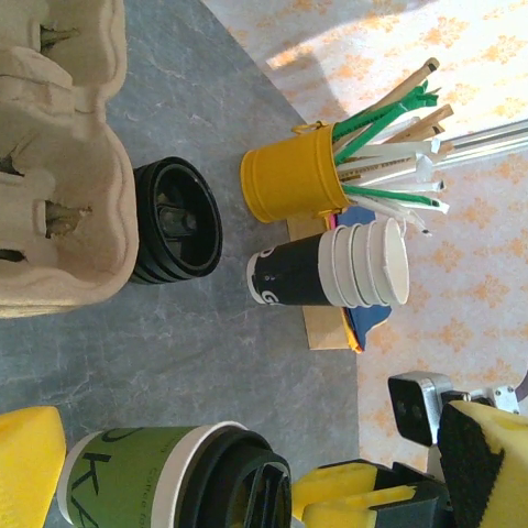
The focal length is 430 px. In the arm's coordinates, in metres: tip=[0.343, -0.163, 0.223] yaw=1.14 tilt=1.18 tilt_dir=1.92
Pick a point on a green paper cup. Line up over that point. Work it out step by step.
Green paper cup: pixel (121, 481)
Spot straight below the gripper: left of the picture
Error right in the picture ≈ 0.102 m
Error up in the picture ≈ -0.045 m
Picture right, in the arm's axes = (cos(yaw), sin(yaw)) = (cos(1.14), sin(1.14)) = (0.418, 0.909)
Picture up, in the arm's axes = (-sin(yaw), cos(yaw)) = (-0.909, 0.418)
Move = error right × picture right + error up × picture up = 0.102 × (0.418, 0.909) + (-0.045) × (-0.909, 0.418) = (0.084, 0.074) m
New position = tip + move = (0.343, -0.163) + (0.084, 0.074) = (0.427, -0.089) m
Distance to move = √(0.084² + 0.074²) = 0.112 m
Lined up before moving (within 0.02 m)? 0.112 ≥ 0.02, so no
